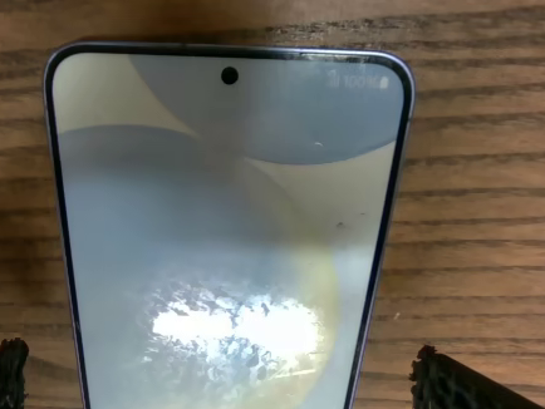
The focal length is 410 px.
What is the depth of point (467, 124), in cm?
9.4
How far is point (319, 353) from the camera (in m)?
0.11
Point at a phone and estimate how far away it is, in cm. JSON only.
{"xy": [229, 144], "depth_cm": 9.0}
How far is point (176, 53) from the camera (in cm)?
8.5
